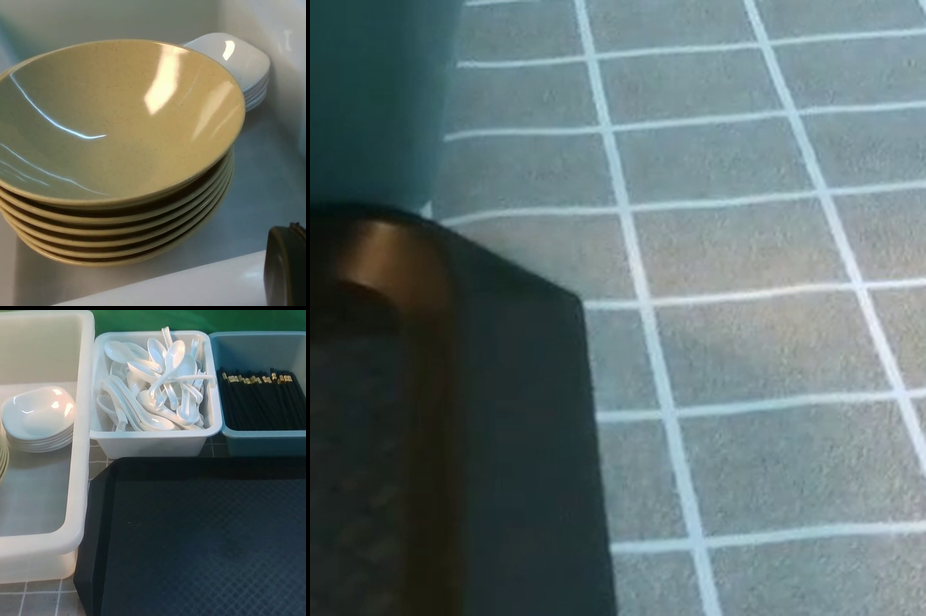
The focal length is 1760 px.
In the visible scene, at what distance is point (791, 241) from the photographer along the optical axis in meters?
0.43

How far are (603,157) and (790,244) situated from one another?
6.0 centimetres

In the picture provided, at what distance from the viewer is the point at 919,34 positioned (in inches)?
20.00

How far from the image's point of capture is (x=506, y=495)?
304 mm

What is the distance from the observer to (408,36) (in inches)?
14.97

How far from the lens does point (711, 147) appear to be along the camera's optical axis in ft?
1.51

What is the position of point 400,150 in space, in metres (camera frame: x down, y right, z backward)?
(-0.036, -0.050, -0.410)

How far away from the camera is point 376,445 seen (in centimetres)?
36.1

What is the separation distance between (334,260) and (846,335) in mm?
119

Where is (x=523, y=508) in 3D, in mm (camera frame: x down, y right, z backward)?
(34, -16, -301)

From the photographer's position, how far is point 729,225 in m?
0.43

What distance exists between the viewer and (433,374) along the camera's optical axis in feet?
1.23

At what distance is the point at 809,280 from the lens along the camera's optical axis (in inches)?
16.29

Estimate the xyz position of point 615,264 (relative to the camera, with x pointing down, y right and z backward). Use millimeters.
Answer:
(-10, -1, -421)

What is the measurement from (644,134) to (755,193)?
0.04 metres
